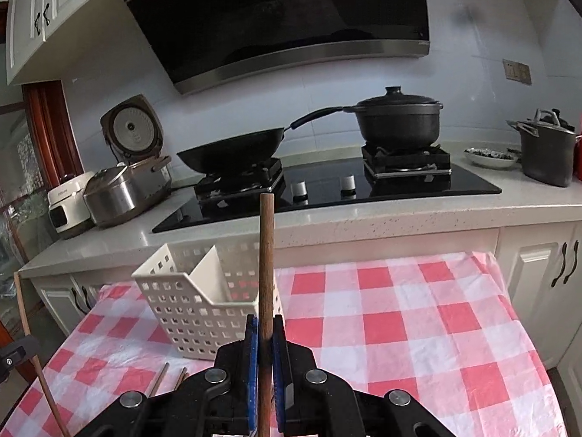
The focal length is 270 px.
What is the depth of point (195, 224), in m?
0.570
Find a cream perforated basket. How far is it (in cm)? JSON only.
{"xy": [185, 283], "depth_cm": 27.0}
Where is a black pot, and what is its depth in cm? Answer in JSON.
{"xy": [392, 121], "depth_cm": 49.4}
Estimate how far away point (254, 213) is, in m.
0.537
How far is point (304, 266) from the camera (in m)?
0.494
